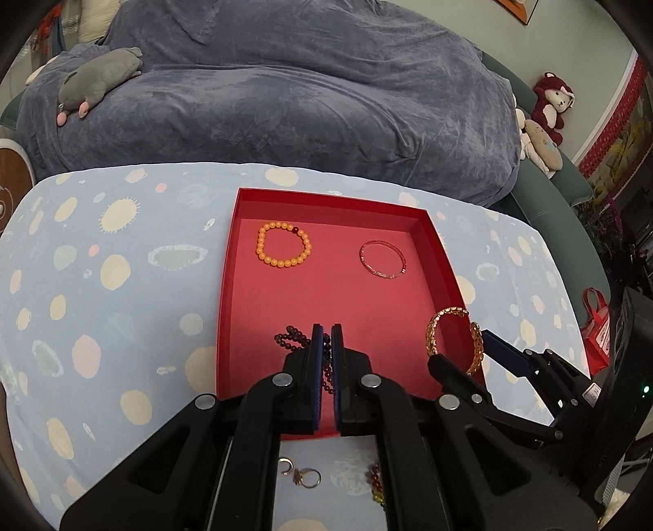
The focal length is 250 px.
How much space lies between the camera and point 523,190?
2.909ft

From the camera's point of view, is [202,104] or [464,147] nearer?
[202,104]

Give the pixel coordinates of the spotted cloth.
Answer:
[102,286]

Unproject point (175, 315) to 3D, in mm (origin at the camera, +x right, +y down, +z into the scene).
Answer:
(-148, 49, 210)

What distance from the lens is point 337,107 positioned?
0.673 metres

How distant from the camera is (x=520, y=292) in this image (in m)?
0.354

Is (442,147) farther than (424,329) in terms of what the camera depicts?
Yes

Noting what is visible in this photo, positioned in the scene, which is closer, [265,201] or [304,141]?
[265,201]

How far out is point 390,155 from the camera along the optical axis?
30.76 inches

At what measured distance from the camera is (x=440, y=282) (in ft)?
0.923

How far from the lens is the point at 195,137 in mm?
610

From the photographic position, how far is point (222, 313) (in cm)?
18.5

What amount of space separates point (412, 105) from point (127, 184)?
101.3cm

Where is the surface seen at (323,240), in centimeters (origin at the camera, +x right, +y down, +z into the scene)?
(-0.4, -3.0, 30.2)

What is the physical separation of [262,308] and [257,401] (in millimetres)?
179

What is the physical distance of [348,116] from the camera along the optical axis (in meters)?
0.682

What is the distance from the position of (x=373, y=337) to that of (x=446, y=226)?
0.247 metres

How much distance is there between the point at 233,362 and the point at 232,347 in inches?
0.55
